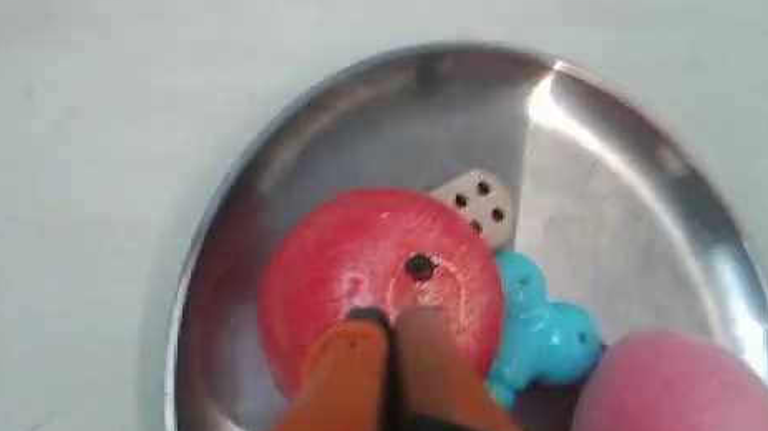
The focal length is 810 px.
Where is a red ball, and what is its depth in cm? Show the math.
Pixel: (392, 251)
Opposite edges: (260, 299), (497, 275)
Apparent span = sqrt((497 - 260)^2 + (299 - 275)^2) = 238 px
True span ≈ 7.7 cm
Distance = focal length * true span / apparent span = 810 * 7.7 / 238 = 26.2 cm
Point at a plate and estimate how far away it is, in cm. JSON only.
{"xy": [634, 239], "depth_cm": 35.1}
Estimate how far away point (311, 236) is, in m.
0.265
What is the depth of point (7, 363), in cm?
26.7
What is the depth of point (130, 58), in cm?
31.0
